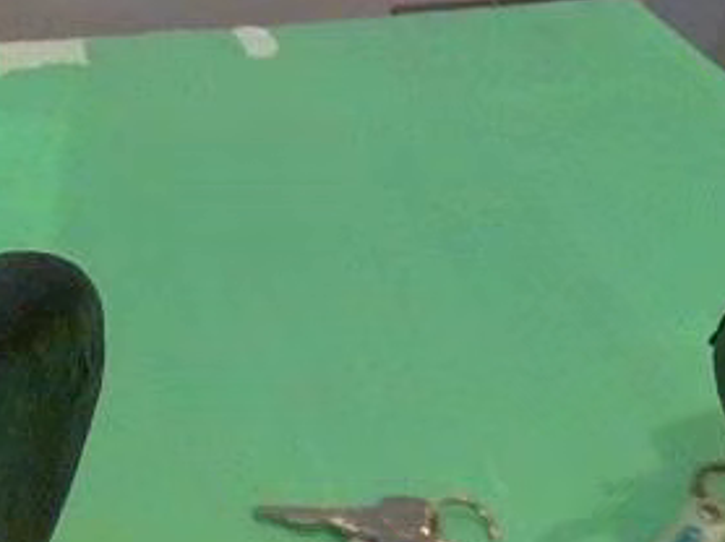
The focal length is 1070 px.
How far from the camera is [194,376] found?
354mm

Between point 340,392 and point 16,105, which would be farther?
point 16,105

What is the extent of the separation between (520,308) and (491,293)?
0.042 feet

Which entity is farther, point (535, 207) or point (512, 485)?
point (535, 207)

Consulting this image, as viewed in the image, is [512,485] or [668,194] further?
[668,194]

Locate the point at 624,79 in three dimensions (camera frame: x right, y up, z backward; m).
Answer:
(0.136, 0.101, -0.549)

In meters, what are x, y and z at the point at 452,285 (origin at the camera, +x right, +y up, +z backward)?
(0.034, -0.005, -0.405)

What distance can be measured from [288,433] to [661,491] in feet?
0.387

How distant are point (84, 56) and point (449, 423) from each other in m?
0.293

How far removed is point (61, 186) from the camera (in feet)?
1.429

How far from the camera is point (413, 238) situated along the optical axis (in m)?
0.427

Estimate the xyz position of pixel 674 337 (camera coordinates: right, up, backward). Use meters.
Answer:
(0.115, -0.024, -0.393)

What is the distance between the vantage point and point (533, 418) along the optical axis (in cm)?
35.3

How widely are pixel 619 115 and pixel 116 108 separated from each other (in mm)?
244

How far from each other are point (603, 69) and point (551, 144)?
3.46 inches

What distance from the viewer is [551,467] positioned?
33.6 cm

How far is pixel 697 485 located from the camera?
1.100 ft

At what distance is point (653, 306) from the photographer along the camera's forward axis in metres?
0.406

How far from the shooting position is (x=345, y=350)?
37.0 cm

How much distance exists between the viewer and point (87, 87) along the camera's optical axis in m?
0.500

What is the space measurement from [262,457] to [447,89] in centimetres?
25.7
